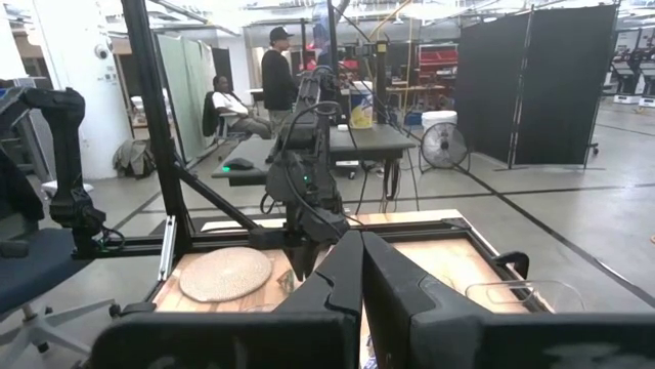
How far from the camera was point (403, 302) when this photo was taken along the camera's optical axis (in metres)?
0.06

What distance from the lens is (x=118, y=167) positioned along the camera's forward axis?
4.24 m

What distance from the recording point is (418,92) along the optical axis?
5111mm

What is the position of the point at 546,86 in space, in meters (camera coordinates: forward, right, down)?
(3.437, 2.279, -1.039)

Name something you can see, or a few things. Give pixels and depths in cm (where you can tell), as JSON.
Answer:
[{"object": "white floor fan", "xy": [441, 138], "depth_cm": 406.4}, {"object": "pale green curtain", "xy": [189, 87]}, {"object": "desk", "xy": [362, 141]}]

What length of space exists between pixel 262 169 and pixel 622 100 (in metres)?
6.55

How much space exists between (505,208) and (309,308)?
3269mm

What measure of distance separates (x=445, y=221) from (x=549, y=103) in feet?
11.30

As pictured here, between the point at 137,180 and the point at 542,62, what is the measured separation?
4.83 m

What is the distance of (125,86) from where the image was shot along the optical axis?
13.855 ft

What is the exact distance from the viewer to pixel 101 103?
154.99 inches

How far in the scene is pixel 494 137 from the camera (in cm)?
397.5

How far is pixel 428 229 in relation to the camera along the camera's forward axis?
863 mm

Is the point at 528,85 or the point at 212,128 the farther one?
the point at 212,128

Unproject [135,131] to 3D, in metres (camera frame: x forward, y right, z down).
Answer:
(4.431, -2.596, -0.729)

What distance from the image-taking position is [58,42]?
361.0cm

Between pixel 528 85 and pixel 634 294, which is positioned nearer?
pixel 634 294

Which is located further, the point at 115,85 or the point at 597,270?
the point at 115,85
